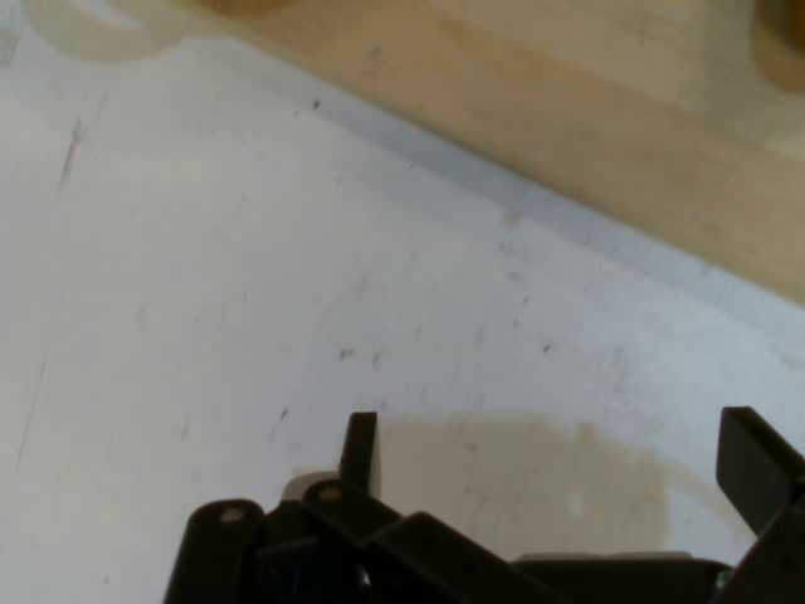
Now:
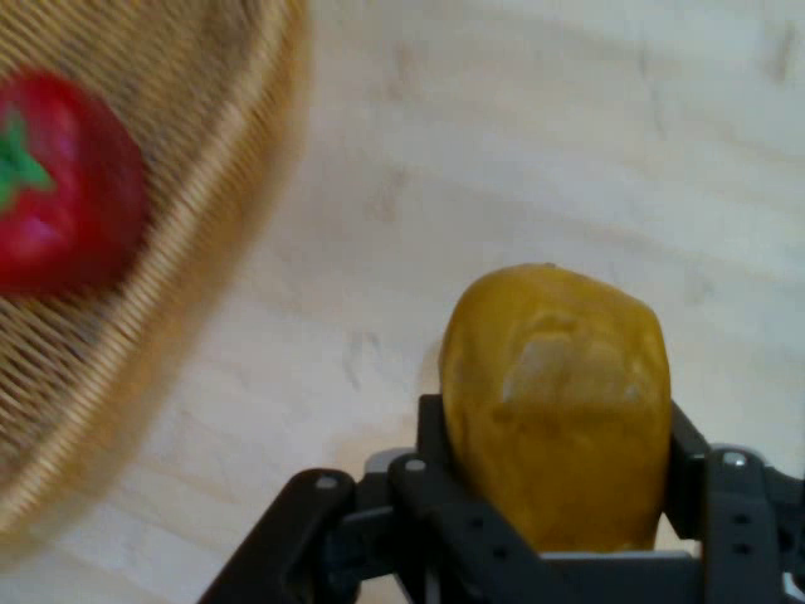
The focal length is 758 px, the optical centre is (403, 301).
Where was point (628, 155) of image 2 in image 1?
out of view
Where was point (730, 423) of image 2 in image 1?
out of view
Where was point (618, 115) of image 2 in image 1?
out of view
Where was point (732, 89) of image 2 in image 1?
out of view
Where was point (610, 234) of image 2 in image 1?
out of view
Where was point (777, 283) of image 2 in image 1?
out of view
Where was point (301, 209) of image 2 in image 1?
out of view
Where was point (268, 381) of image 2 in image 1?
out of view
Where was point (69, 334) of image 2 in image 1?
out of view
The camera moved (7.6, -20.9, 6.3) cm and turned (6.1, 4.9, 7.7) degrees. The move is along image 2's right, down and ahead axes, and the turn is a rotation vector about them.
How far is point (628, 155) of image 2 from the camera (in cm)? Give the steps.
Match in image 1: out of view, so can't triangulate
Depth by eye ≈ 31.4 cm
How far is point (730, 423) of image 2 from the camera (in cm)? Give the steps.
Match in image 1: out of view, so can't triangulate
Depth by eye ≈ 29.1 cm
